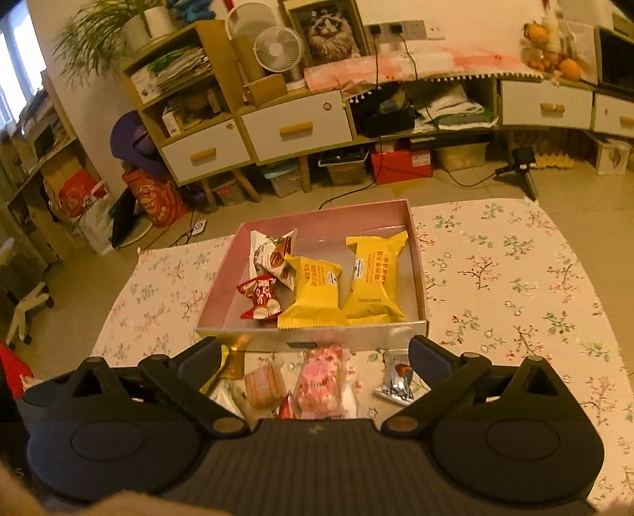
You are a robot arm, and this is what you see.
Given the spot at column 456, row 399 and the pink box at column 317, row 337, the farther one from the lens is the pink box at column 317, row 337.
In camera coordinates, the spot at column 268, row 266 has a depth of 0.36 metres.
The spot at column 512, row 81 has a depth from the camera of 0.67 metres.
Along the camera's viewing axis, the spot at column 435, row 404 is 0.06 metres out.
From where the picture was taken, the spot at column 309, row 318 is about 0.28 metres away.
Measured from the camera, the spot at column 361, row 437 is 0.05 metres away.
